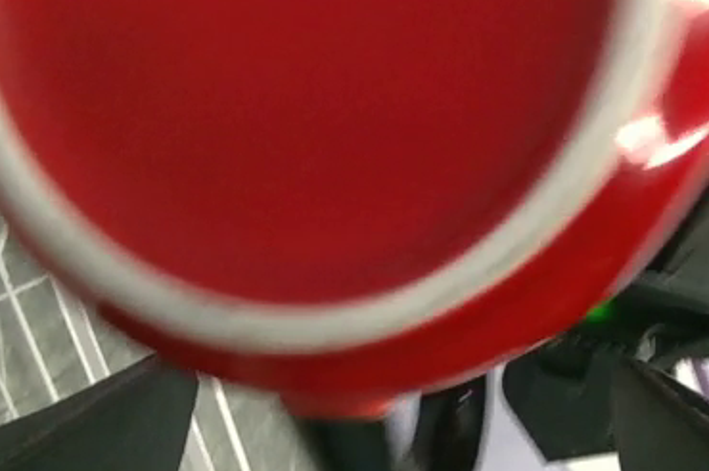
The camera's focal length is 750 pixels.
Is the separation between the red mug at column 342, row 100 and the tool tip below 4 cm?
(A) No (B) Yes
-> A
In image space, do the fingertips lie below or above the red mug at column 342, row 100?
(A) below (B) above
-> A
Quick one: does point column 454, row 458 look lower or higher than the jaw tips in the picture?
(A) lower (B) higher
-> A
